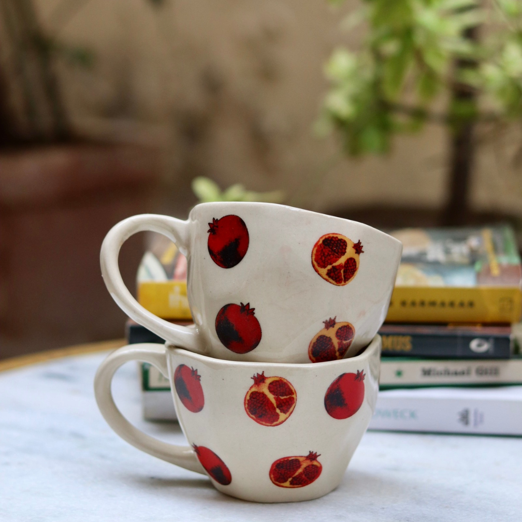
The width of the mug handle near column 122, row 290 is 4 cm.
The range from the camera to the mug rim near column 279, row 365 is 39 cm.
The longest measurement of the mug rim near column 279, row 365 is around 9 cm.
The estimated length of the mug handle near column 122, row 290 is 6 cm.
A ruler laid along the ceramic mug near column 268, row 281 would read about 12 cm.
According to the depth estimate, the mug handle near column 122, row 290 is 40 cm from the camera.
